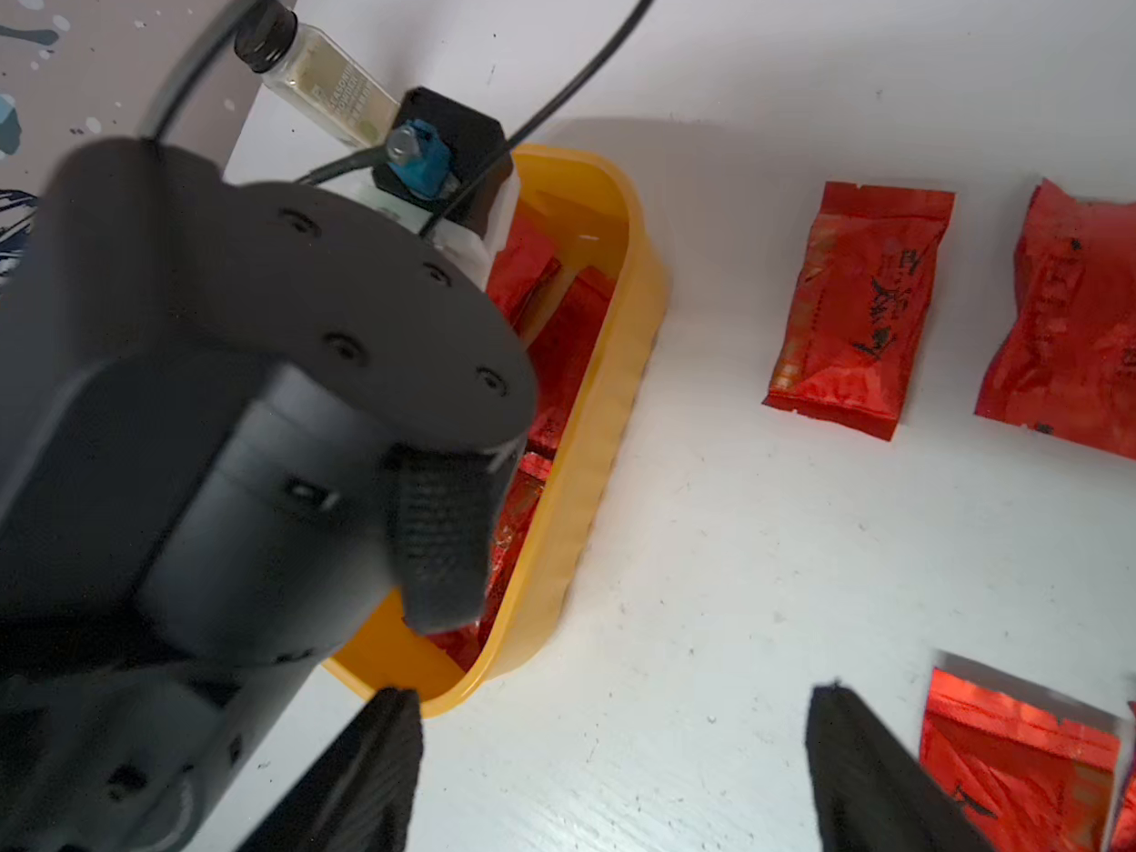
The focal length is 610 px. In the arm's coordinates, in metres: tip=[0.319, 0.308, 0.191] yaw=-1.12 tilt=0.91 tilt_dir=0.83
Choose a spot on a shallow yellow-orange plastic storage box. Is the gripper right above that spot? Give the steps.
Shallow yellow-orange plastic storage box: at (396, 652)
Going straight down, the gripper lands at: (800, 659)
Error right in the image ~ -0.176 m
Error up in the image ~ -0.003 m
Image right, in the arm's axes = (cos(yaw), sin(yaw)) = (cos(-1.12), sin(-1.12)) = (0.436, -0.900)
Image up, in the arm's axes = (-sin(yaw), cos(yaw)) = (0.900, 0.436)
Move = error right * image right + error up * image up = -0.176 * (0.436, -0.900) + (-0.003) * (0.900, 0.436) = (-0.079, 0.157) m
Target = tip + move = (0.319, 0.308) + (-0.079, 0.157) = (0.240, 0.465) m
Length of the move = sqrt((-0.079)**2 + 0.157**2) = 0.176 m
Lined up (within 0.02 m)? 0.176 >= 0.02, so no
